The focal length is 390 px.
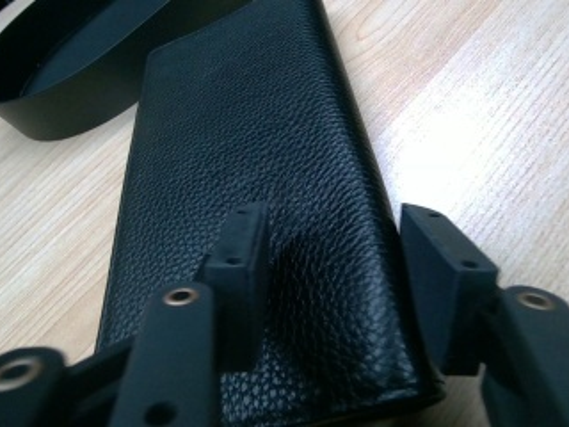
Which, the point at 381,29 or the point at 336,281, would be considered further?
the point at 381,29

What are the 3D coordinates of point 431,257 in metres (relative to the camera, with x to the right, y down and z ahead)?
(0.029, 0.009, 0.075)

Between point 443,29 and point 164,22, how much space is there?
14.1cm

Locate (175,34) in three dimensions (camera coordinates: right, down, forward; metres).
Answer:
(-0.060, -0.098, 0.213)

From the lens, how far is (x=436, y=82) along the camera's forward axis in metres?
0.146

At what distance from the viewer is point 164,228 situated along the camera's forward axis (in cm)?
12.5

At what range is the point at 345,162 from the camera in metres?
0.105

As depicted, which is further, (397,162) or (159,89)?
(159,89)

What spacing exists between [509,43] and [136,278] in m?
0.156

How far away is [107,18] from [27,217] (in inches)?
7.36

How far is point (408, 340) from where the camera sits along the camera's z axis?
78 millimetres

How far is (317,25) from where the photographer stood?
0.166 metres

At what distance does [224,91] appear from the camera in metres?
0.163

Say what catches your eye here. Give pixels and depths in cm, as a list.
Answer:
- grained black wallet (249, 161): 12.7 cm

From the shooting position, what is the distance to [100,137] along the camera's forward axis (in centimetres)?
21.6

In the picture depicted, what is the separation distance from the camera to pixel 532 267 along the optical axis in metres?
0.100

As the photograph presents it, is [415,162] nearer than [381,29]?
Yes

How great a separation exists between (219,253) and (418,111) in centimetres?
10.2
